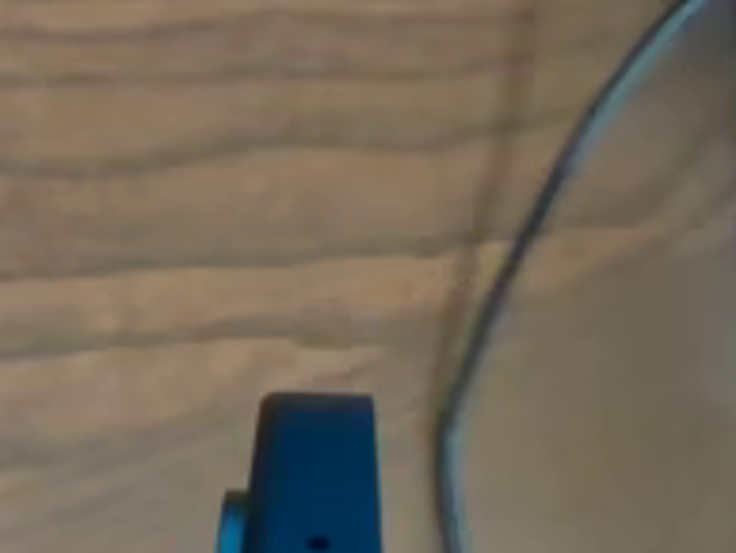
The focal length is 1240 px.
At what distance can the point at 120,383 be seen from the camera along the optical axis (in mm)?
236

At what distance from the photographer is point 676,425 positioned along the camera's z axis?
419 millimetres

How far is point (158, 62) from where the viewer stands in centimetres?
24.0

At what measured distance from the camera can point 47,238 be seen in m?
0.221

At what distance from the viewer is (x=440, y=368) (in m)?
0.315

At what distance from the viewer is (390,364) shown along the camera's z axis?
300 millimetres

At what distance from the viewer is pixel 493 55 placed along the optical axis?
1.066 ft

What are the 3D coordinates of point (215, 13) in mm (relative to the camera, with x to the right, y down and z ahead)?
(-31, -52, 251)

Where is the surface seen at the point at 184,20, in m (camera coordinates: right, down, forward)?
(-0.036, -0.049, 0.244)

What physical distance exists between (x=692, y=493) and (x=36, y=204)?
28.5cm

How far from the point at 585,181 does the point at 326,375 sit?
4.74 inches

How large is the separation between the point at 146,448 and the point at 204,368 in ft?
0.070

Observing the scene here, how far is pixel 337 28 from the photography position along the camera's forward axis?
27.9 centimetres

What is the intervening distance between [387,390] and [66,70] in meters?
0.115

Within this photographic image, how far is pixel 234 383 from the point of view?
0.260 metres

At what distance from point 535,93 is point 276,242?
10.7 cm

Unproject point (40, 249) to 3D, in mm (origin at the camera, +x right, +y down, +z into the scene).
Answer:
(-59, -5, 221)
